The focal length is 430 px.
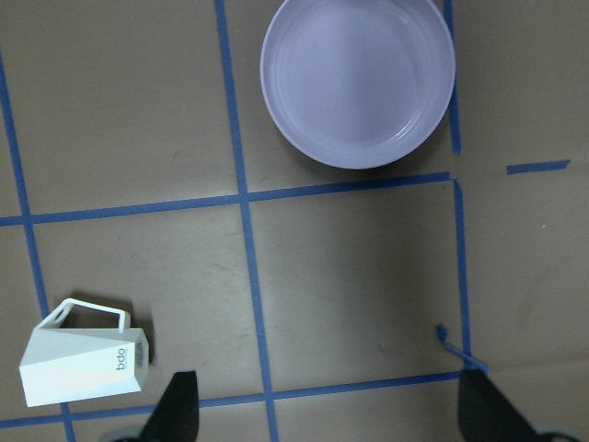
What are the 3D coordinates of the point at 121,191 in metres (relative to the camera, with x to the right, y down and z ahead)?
(-0.194, -0.031, 0.465)

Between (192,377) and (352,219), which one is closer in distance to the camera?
(192,377)

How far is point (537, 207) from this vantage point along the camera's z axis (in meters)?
0.483

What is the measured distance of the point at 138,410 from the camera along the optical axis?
1.646 ft

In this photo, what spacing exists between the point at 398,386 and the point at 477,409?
0.408 meters

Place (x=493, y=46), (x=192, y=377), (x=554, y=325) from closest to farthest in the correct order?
(x=192, y=377) < (x=493, y=46) < (x=554, y=325)

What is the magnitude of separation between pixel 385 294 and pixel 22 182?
1.378 feet

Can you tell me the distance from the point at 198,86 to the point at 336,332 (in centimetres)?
31.6

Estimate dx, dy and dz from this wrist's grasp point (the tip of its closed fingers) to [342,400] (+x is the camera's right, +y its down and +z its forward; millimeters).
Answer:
(41, 156, 348)

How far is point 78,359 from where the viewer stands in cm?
42.3

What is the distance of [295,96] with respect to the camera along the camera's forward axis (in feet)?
1.481

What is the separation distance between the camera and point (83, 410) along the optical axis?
1.639 ft

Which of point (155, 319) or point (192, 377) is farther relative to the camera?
point (155, 319)

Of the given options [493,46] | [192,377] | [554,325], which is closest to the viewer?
[192,377]

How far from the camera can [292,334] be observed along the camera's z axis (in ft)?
1.625

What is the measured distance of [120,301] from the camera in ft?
1.584

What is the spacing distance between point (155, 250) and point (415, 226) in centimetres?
29.3

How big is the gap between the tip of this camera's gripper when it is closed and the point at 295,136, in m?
0.323

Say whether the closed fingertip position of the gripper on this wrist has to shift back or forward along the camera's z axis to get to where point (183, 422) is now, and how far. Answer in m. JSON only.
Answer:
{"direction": "back", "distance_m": 0.033}

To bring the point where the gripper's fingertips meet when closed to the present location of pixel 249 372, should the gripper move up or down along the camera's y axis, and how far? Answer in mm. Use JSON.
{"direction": "down", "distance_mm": 120}

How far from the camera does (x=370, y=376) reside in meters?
0.505

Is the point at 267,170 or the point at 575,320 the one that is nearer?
the point at 267,170

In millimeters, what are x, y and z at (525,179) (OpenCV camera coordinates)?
(256, -46, 478)

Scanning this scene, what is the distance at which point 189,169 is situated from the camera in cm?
46.4

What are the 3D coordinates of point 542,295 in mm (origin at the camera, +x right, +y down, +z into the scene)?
(286, 88, 498)

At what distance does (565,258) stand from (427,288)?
6.48 inches

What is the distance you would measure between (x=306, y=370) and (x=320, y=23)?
0.387m
